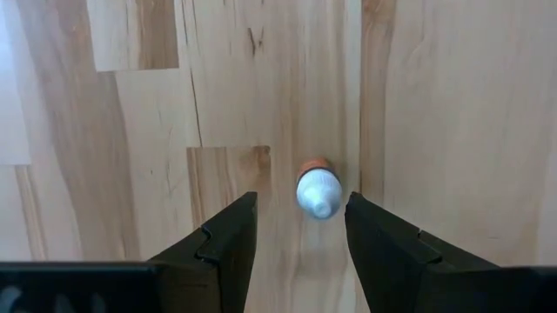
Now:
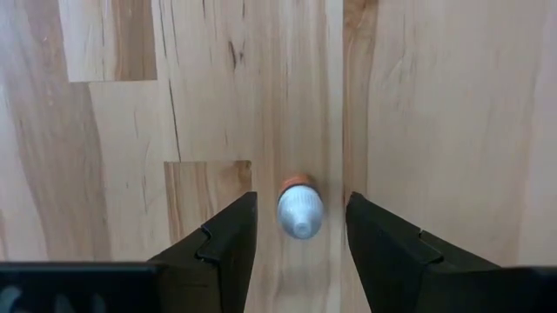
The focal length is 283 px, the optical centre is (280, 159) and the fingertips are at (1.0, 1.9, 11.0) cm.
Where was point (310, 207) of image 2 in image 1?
[328, 189]
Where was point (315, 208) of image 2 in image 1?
[333, 190]
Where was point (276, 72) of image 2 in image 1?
[294, 58]
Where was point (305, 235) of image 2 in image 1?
[324, 214]
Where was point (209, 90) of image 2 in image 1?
[228, 78]
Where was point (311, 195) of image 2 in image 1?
[329, 177]
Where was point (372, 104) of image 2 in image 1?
[390, 90]
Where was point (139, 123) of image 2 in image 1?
[162, 110]
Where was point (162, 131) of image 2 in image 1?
[184, 118]
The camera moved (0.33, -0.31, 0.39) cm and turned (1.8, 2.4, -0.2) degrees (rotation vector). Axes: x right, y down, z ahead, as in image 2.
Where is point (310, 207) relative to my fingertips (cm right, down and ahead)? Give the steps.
In image 1: (328, 189)
Lens distortion: small
With the camera's turn undone = (328, 189) rotated by (-1.8, -2.4, 0.2) degrees = (316, 198)
Shift in y = 198 - 207 = -9 px, too small to triangulate
Estimated depth: about 11.0 cm
Right of the camera = (x - centre x) * depth / focal length = (310 - 280) * 11.0 / 283 = 1.2 cm
Down from the camera = (y - centre y) * depth / focal length = (207 - 159) * 11.0 / 283 = 1.9 cm
From the fingertips = (right, down, depth) - fingertips = (1.2, 1.9, 11.0) - (1.0, 1.9, 11.0) = (0.2, 0.0, 0.0) cm
If I closed now, would that point be between the fingertips? yes
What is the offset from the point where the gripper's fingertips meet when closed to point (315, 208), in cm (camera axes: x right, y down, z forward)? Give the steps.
In image 1: (333, 190)
Lens distortion: small
With the camera's turn undone = (333, 190) rotated by (-1.8, -2.4, 0.2) degrees = (321, 199)
Shift in y = 199 - 208 = -9 px, too small to triangulate
Estimated depth: about 11.1 cm
Right of the camera = (x - centre x) * depth / focal length = (315 - 280) * 11.1 / 283 = 1.4 cm
Down from the camera = (y - centre y) * depth / focal length = (208 - 159) * 11.1 / 283 = 1.9 cm
From the fingertips = (right, down, depth) - fingertips = (1.4, 1.9, 11.1) - (1.0, 1.9, 11.0) = (0.4, 0.0, 0.1) cm
If I closed now, would that point be between the fingertips? yes
